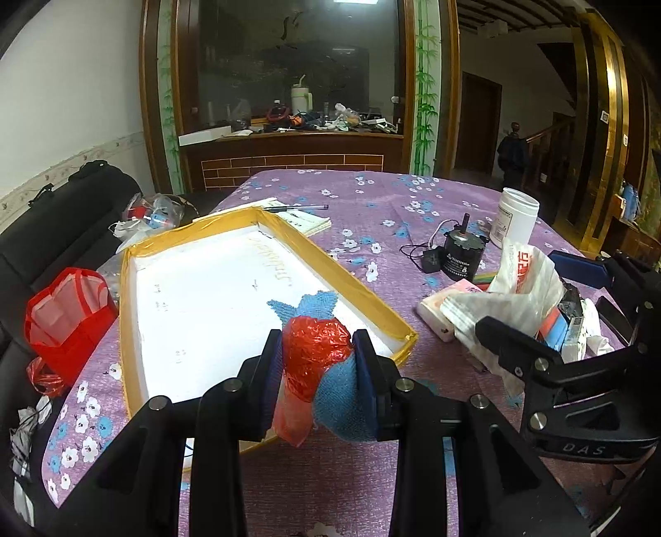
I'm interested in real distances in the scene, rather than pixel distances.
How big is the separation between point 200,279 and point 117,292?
1.956 ft

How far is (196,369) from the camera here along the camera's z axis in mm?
204

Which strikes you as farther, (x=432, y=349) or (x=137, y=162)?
(x=137, y=162)

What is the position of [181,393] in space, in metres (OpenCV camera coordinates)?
(-0.118, 0.107, 0.181)

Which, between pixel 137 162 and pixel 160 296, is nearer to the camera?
pixel 160 296

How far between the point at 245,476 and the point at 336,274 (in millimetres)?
216

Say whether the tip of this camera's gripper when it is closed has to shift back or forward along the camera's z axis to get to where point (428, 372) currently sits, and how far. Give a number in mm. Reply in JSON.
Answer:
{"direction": "forward", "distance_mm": 78}

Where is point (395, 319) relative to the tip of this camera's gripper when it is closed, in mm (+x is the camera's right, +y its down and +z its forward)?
(69, 8, 82)

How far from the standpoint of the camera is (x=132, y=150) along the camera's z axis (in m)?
1.229

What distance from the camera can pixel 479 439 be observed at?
0.048 metres

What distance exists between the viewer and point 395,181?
64.3 centimetres

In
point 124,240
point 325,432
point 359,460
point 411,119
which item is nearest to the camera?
point 359,460

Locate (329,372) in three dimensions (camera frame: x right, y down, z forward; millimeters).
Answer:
(5, 42, 100)

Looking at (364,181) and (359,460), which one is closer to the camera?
(359,460)

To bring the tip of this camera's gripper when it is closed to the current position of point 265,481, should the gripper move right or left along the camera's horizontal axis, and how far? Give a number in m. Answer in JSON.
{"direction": "left", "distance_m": 0.036}

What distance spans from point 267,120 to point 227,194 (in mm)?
452

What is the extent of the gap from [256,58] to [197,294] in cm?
141.8

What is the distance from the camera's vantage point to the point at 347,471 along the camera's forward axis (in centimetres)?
14.0

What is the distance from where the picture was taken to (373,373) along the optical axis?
0.282ft

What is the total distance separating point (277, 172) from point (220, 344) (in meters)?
0.611

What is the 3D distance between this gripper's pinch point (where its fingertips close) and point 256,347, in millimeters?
121

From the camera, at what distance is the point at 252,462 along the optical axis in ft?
0.471

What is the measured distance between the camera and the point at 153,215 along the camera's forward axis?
3.021 feet

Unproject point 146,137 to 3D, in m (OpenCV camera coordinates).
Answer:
(-1.030, -0.804, 1.130)

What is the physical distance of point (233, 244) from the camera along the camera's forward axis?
1.222ft

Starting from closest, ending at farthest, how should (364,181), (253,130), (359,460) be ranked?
1. (359,460)
2. (364,181)
3. (253,130)

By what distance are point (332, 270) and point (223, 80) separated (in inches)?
58.19
